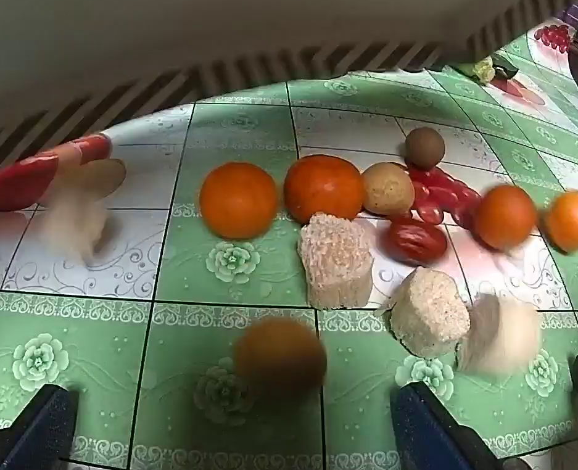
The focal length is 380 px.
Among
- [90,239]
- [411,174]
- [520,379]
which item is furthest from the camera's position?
[411,174]

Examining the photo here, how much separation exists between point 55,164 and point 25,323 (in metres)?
0.097

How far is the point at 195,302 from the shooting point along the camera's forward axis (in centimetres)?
12.8

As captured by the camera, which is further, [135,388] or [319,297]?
[319,297]

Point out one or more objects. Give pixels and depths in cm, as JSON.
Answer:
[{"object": "red jujube", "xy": [416, 241], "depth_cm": 14.2}, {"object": "tan longan", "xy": [388, 189], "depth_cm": 15.6}, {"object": "brown round fruit", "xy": [281, 357], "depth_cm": 10.5}, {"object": "green patterned tablecloth", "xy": [5, 317], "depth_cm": 11.2}]

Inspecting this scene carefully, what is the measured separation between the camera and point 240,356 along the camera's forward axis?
112 millimetres

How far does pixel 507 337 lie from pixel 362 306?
54mm

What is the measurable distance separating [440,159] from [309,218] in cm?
9.3

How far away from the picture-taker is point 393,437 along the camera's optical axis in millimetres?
104

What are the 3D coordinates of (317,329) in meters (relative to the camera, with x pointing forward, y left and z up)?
(0.127, -0.010, -0.032)

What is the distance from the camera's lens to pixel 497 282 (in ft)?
0.497

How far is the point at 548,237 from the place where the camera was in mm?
179

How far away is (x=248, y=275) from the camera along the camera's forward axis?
13.9cm

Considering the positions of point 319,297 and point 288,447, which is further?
point 319,297

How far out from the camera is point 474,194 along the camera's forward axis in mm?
190

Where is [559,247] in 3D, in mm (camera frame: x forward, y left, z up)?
(175, -153, -2)

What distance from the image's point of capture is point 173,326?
4.76 inches

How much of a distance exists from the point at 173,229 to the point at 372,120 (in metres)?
0.142
